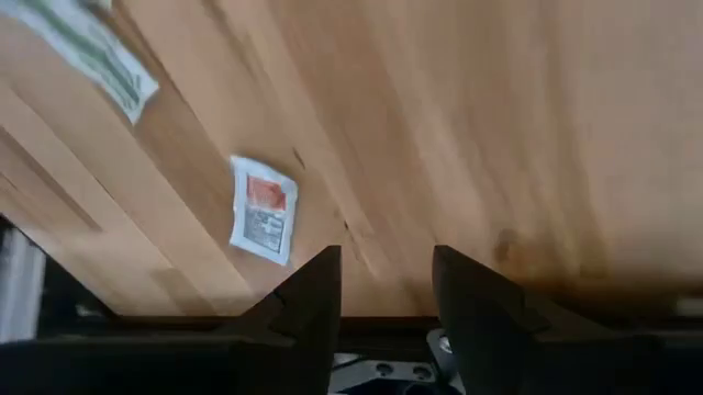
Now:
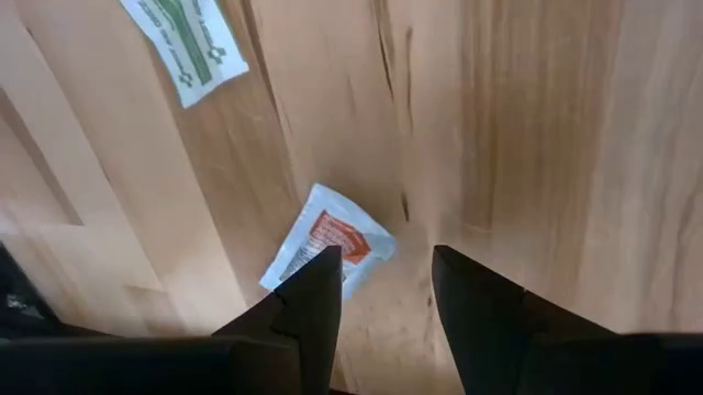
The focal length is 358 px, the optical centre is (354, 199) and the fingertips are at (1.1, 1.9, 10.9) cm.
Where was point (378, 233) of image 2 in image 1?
[286, 181]
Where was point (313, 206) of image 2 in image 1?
[240, 174]
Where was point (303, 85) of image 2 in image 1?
[199, 84]
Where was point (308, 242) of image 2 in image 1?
[248, 202]
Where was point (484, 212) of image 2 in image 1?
[349, 148]
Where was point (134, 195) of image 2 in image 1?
[127, 198]
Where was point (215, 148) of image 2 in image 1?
[165, 148]
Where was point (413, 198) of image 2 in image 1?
[299, 148]
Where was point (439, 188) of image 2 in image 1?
[312, 137]
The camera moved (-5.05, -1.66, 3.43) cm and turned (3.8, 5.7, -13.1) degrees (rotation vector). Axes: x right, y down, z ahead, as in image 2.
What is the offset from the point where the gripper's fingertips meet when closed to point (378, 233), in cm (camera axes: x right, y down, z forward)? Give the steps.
Same point in image 1: (286, 181)
Lens distortion: small
Without the rotation = (286, 181) rotated by (-3.8, -5.7, 13.1) degrees = (252, 185)
Parallax in x = 252 - 378 = -126 px
Pixels from centre = 252 - 354 = -102 px
Depth = (focal length · move right - pixels from centre · move ahead) / parallax = (358 · (-5.05) - (-102) · 3.43) / (-126) = (-1807.9 - (-349.86)) / (-126) = -1458.04 / (-126) = 11.6 cm
Right of the camera = (x - centre x) · depth / focal length = (378 - 354) · 11.6 / 358 = 0.8 cm
Down from the camera = (y - centre y) · depth / focal length = (233 - 199) · 11.6 / 358 = 1.1 cm
Offset = (right, down, depth) - fingertips = (0.8, 1.1, 11.6) - (1.1, 1.9, 10.9) = (-0.3, -0.8, 0.7) cm
Between the fingers? maybe
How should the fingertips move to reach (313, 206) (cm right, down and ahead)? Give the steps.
Same point in image 1: (240, 174)
Lens distortion: small
Without the rotation = (240, 174) rotated by (-3.8, -5.7, 13.1) degrees = (207, 167)
Parallax in x = 207 - 313 = -106 px
Pixels from centre = 207 - 354 = -147 px
Depth = (focal length · move right - pixels from centre · move ahead) / parallax = (358 · (-5.05) - (-147) · 3.43) / (-106) = (-1807.9 - (-504.21)) / (-106) = -1303.69 / (-106) = 12.3 cm
Right of the camera = (x - centre x) · depth / focal length = (313 - 354) · 12.3 / 358 = -1.4 cm
Down from the camera = (y - centre y) · depth / focal length = (206 - 199) · 12.3 / 358 = 0.2 cm
Offset = (right, down, depth) - fingertips = (-1.4, 0.2, 12.3) - (1.1, 1.9, 10.9) = (-2.5, -1.7, 1.4) cm
Between the fingers? no
